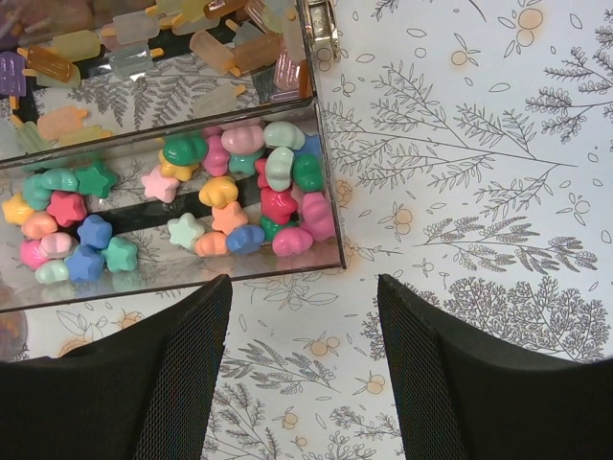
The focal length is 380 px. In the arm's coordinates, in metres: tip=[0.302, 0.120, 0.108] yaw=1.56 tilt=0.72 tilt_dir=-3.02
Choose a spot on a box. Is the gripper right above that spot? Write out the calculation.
Box: pixel (167, 267)
Spot straight below the gripper: (316, 252)
Offset right in the picture ≈ -0.096 m
Offset up in the picture ≈ -0.017 m
Picture right, in the arm's axes = (cos(yaw), sin(yaw)) = (cos(1.56), sin(1.56)) = (0.011, 1.000)
Picture up, in the arm's axes = (-sin(yaw), cos(yaw)) = (-1.000, 0.011)
Move = offset right * picture right + offset up * picture up = -0.096 * (0.011, 1.000) + (-0.017) * (-1.000, 0.011) = (0.016, -0.096) m
Target = tip + move = (0.302, 0.120) + (0.016, -0.096) = (0.318, 0.024) m
Length of the move = sqrt(0.016^2 + (-0.096)^2) = 0.097 m
Lined up (within 0.02 m)? 0.097 >= 0.02, so no
